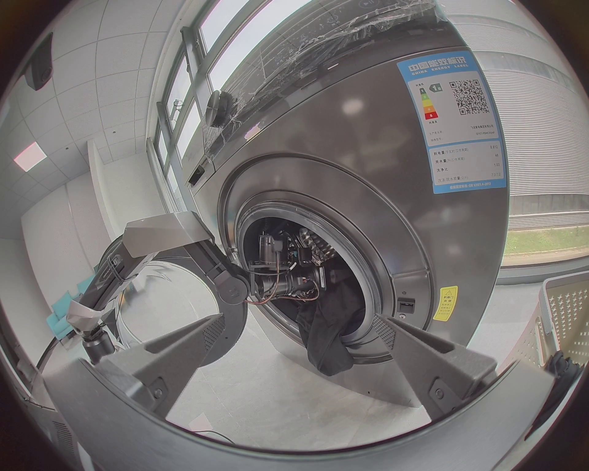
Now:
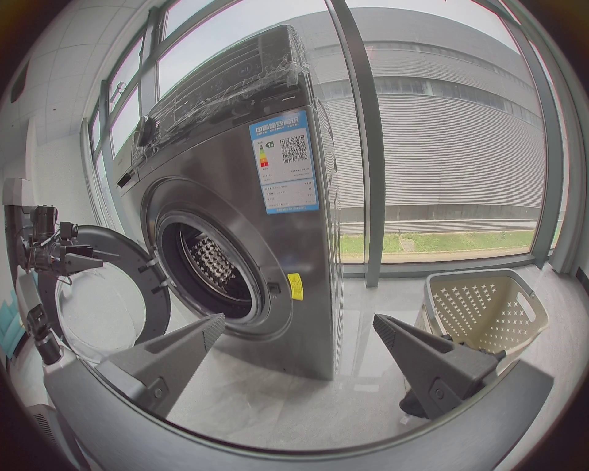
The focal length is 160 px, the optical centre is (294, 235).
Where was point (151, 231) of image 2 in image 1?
[229, 231]
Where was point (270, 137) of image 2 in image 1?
[434, 78]
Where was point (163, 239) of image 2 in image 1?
[244, 240]
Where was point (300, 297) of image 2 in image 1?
[445, 318]
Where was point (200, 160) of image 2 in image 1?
[312, 121]
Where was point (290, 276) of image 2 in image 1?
[444, 290]
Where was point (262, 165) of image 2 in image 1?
[428, 116]
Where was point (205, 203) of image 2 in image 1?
[318, 185]
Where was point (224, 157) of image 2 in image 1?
[357, 109]
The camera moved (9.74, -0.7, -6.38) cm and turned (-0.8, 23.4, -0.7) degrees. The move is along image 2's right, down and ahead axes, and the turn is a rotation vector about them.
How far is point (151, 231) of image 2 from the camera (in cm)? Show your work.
Match in image 1: (229, 231)
Lens distortion: too large to triangulate
Depth by eye ≈ 33.0 cm
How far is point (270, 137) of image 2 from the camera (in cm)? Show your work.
Match in image 1: (434, 78)
Lens distortion: too large to triangulate
Depth by eye ≈ 15.7 cm
